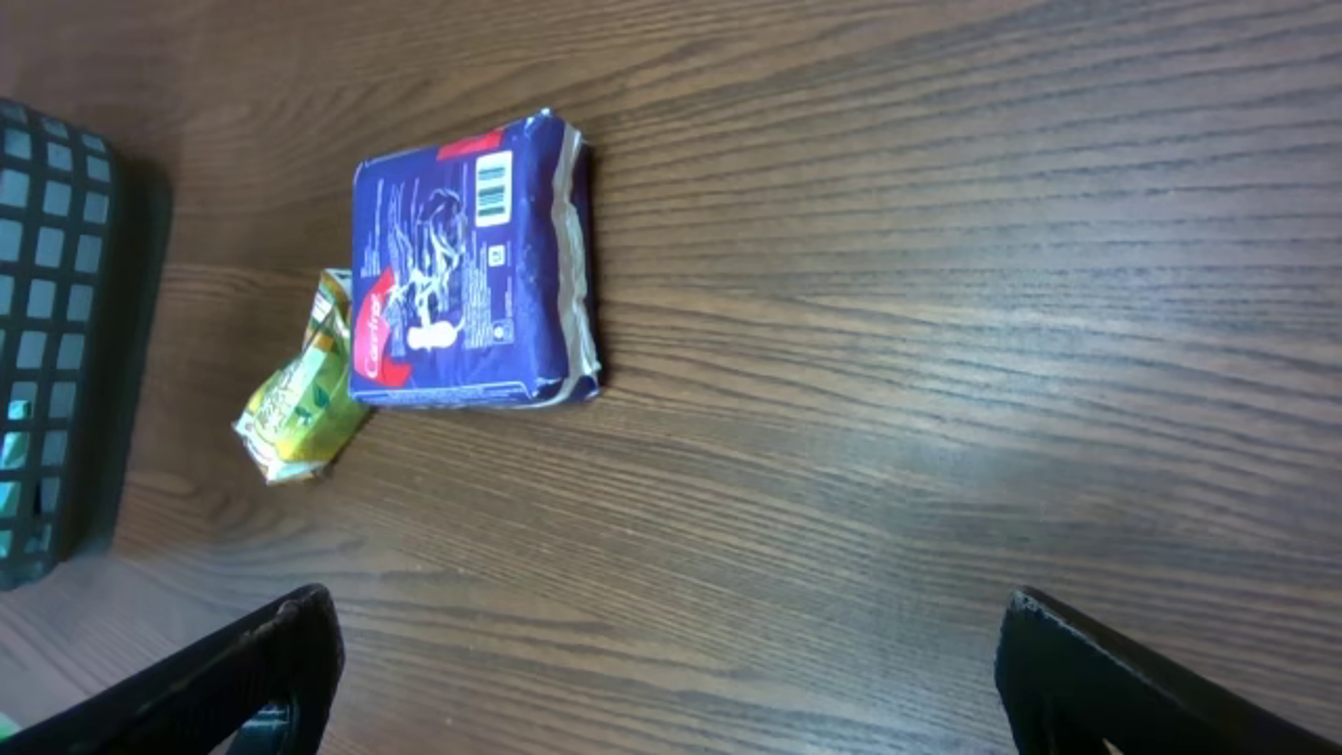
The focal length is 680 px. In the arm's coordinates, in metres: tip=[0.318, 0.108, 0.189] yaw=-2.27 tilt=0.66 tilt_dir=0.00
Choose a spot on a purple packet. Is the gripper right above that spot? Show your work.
Purple packet: at (472, 212)
Spot straight below the gripper: (887, 489)
Offset right in the image ~ -0.170 m
Offset up in the image ~ 0.120 m
Image right, in the arm's axes = (cos(yaw), sin(yaw)) = (cos(-2.27), sin(-2.27)) = (-0.644, -0.765)
Image up, in the arm's axes = (-sin(yaw), cos(yaw)) = (0.765, -0.644)
Move = offset right * image right + offset up * image up = -0.170 * (-0.644, -0.765) + 0.120 * (0.765, -0.644) = (0.201, 0.053) m
New position = tip + move = (0.318, 0.108) + (0.201, 0.053) = (0.519, 0.161) m
Distance to move = sqrt(0.201**2 + 0.053**2) = 0.208 m
Lined up (within 0.02 m)? 0.208 >= 0.02, so no
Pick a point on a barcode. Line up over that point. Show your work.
Barcode: at (495, 164)
Spot straight below the gripper: (887, 489)
Offset right in the image ~ -0.158 m
Offset up in the image ~ 0.141 m
Image right, in the arm's axes = (cos(yaw), sin(yaw)) = (cos(-2.27), sin(-2.27)) = (-0.644, -0.765)
Image up, in the arm's axes = (-sin(yaw), cos(yaw)) = (0.765, -0.644)
Move = offset right * image right + offset up * image up = -0.158 * (-0.644, -0.765) + 0.141 * (0.765, -0.644) = (0.210, 0.030) m
New position = tip + move = (0.318, 0.108) + (0.210, 0.030) = (0.528, 0.138) m
Distance to move = sqrt(0.210**2 + 0.030**2) = 0.212 m
Lined up to begin with (within 0.02 m)? 0.212 >= 0.02, so no
